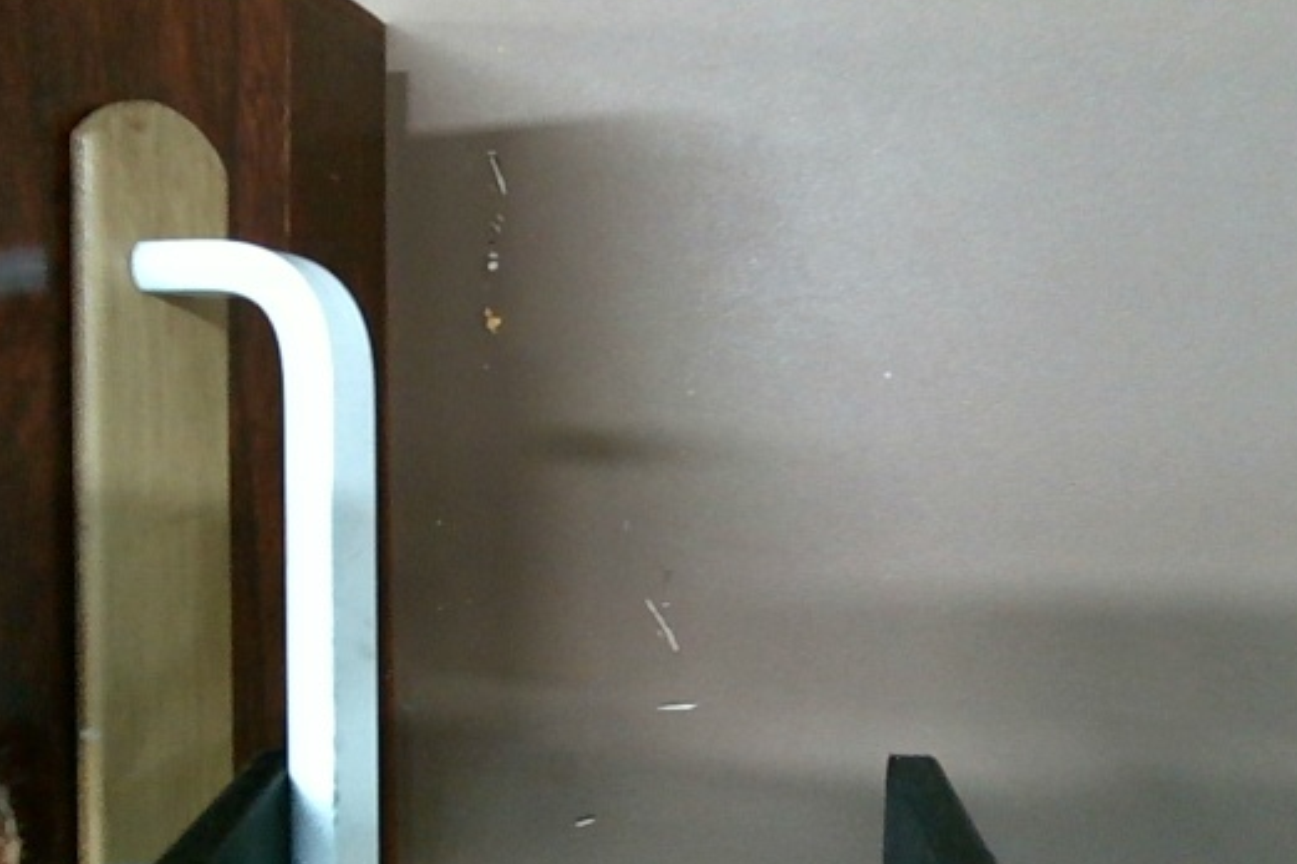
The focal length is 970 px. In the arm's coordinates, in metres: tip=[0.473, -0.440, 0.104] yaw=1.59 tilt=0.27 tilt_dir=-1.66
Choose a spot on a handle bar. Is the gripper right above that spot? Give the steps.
Handle bar: at (329, 554)
Where the gripper would land: (735, 608)
Gap right in the picture ≈ -0.027 m
Gap up in the picture ≈ 0.045 m
Picture right, in the arm's axes = (cos(yaw), sin(yaw)) = (cos(1.59), sin(1.59)) = (-0.019, 1.000)
Picture up, in the arm's axes = (-sin(yaw), cos(yaw)) = (-1.000, -0.019)
Move = gap right * picture right + gap up * picture up = -0.027 * (-0.019, 1.000) + 0.045 * (-1.000, -0.019) = (-0.044, -0.028) m
New position = tip + move = (0.473, -0.440) + (-0.044, -0.028) = (0.429, -0.468) m
Length of the move = sqrt((-0.044)^2 + (-0.028)^2) = 0.052 m
Lined up (within 0.02 m)? 0.052 >= 0.02, so no
